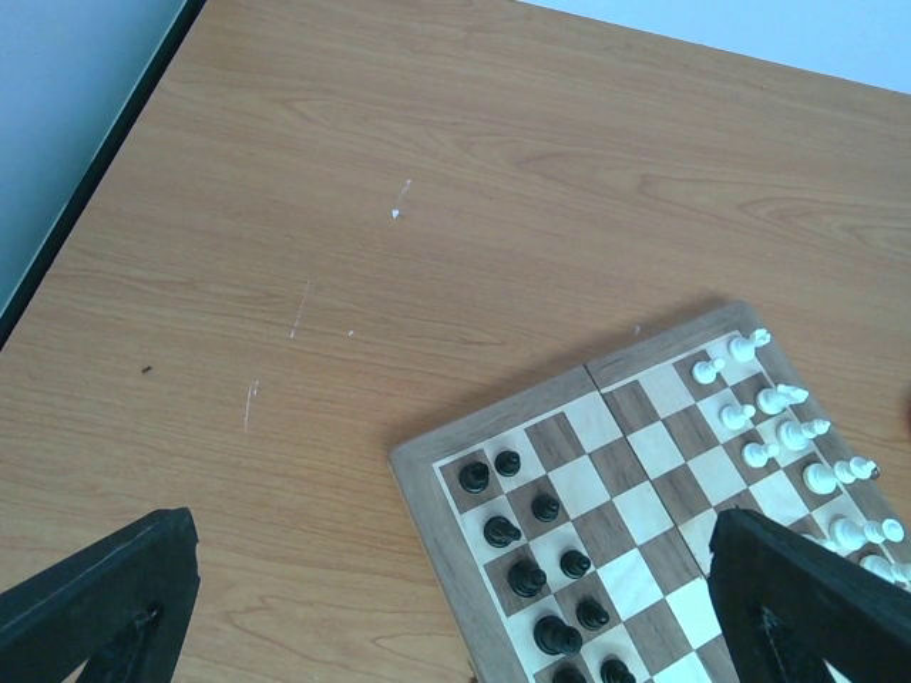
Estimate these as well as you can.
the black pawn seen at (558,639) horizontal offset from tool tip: Right by 5.6 centimeters
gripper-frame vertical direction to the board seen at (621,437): Down
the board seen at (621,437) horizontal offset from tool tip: Right by 10.7 centimeters
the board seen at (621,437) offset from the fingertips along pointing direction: 22.7 centimeters
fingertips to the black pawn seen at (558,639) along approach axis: 12.9 centimeters
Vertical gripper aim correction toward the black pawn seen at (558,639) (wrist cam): Down
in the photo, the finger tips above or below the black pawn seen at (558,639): Above
